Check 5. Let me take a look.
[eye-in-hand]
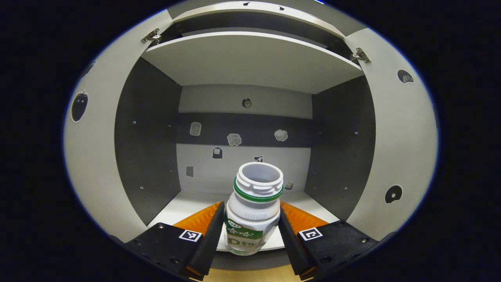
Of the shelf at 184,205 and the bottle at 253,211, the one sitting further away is the shelf.
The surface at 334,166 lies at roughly 29.7 centimeters from the camera.
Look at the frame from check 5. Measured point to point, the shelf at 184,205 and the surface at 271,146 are 36.4 centimeters apart.
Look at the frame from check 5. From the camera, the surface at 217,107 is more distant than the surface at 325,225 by 32.9 centimeters.
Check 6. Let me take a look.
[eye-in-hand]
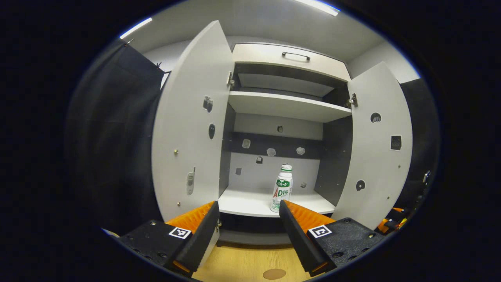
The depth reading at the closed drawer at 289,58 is 37.8 centimeters.
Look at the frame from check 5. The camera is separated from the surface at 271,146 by 42.1 centimeters.
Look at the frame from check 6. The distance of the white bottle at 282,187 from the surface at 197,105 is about 36.4 centimeters.
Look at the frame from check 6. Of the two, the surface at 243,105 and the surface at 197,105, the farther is the surface at 243,105.
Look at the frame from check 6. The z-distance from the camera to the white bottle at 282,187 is 38.0 centimeters.
